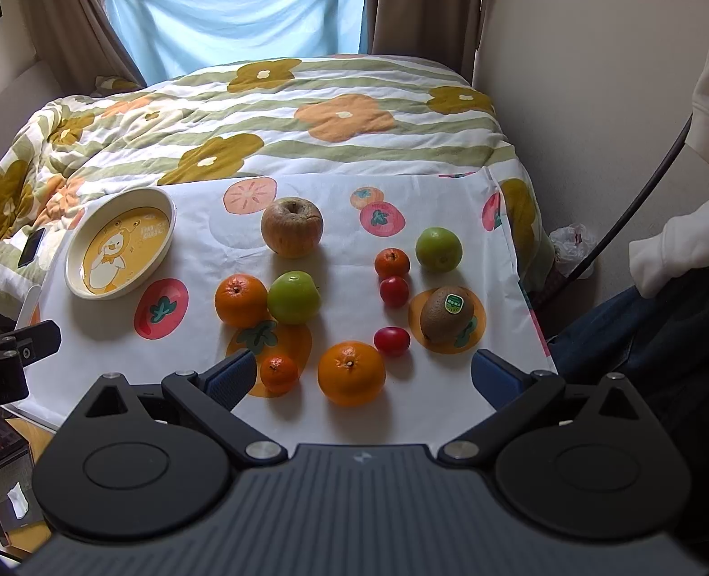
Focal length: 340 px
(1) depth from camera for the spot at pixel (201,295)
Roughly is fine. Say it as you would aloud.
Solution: Three hundred sixty-nine millimetres.
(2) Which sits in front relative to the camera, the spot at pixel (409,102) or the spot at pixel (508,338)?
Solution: The spot at pixel (508,338).
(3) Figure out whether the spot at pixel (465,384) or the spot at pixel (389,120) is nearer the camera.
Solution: The spot at pixel (465,384).
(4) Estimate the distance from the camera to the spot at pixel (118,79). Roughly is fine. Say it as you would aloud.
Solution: One thousand one hundred sixty-four millimetres.
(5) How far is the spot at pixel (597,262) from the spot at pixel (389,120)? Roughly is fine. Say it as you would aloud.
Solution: Six hundred ninety-seven millimetres.
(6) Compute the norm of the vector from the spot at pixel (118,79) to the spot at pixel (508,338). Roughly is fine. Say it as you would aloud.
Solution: One thousand nine hundred seventy-five millimetres.
